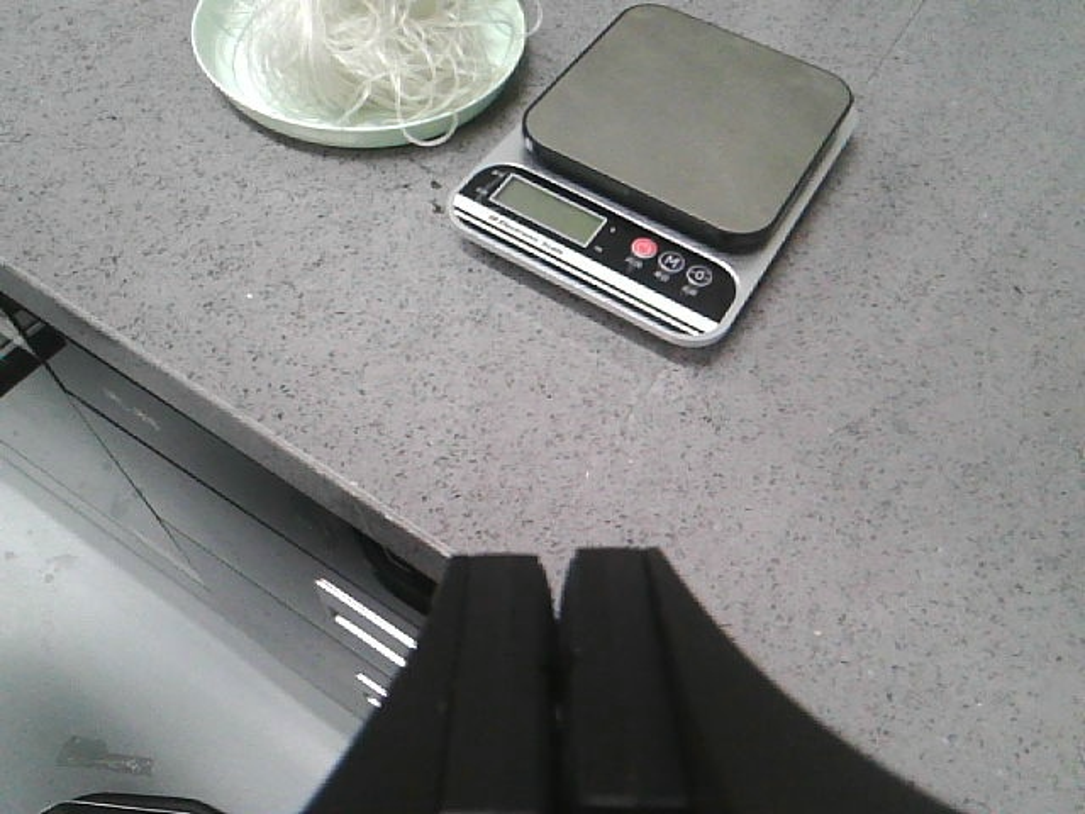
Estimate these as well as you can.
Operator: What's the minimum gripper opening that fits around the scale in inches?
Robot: It measures about 5.5 in.
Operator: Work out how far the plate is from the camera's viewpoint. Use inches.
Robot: The depth is 18.3 in.
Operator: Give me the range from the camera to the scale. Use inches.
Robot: Roughly 15.8 in from the viewpoint.
